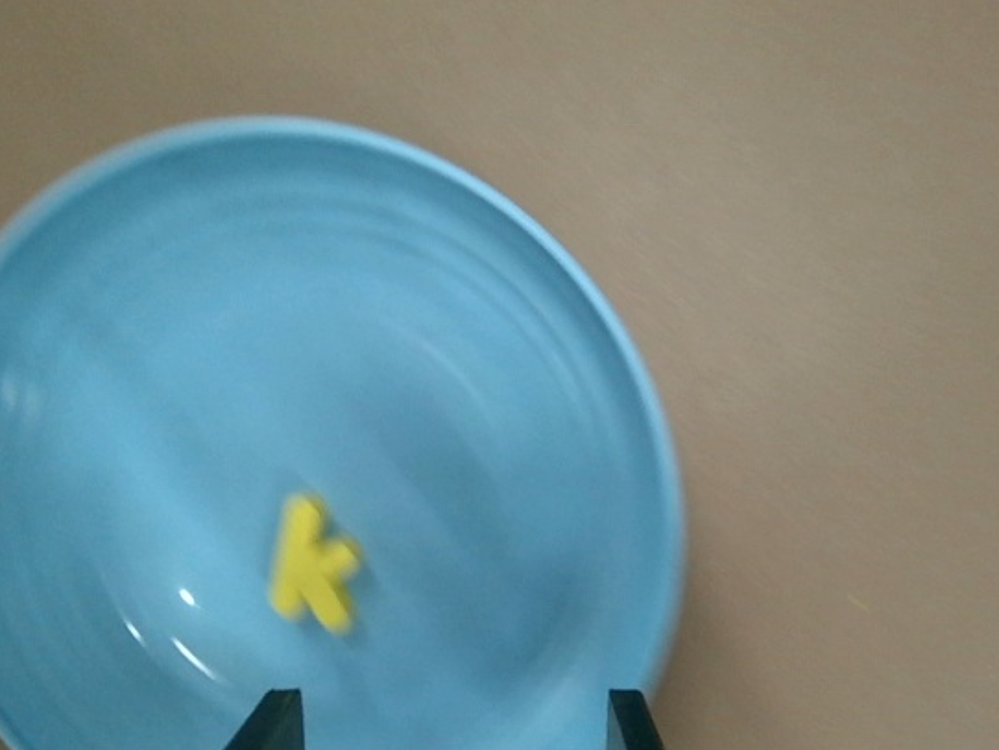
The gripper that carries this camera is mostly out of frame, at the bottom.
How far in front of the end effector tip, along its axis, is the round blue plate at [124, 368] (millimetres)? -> Roughly 40 mm.
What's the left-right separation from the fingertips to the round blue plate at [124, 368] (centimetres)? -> 9.3 cm to the left.
